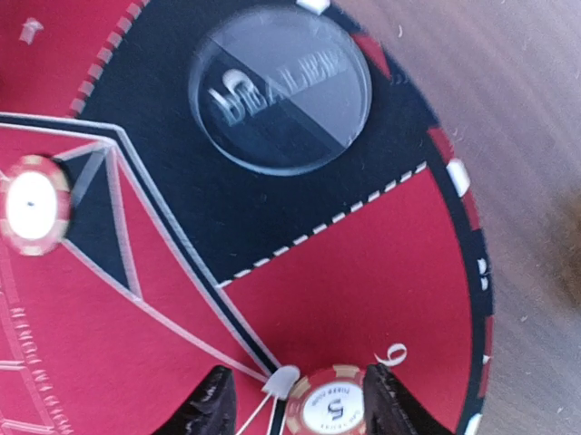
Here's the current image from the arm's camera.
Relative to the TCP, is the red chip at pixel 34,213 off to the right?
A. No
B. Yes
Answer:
A. No
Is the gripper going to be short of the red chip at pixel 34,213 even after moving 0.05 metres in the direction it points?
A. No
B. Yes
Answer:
A. No
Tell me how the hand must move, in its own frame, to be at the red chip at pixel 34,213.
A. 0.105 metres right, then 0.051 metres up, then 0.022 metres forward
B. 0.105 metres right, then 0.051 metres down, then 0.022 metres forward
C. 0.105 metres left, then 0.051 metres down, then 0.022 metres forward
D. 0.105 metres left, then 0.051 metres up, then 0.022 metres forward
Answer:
D. 0.105 metres left, then 0.051 metres up, then 0.022 metres forward
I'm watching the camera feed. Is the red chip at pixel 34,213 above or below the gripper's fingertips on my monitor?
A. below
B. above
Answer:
B. above
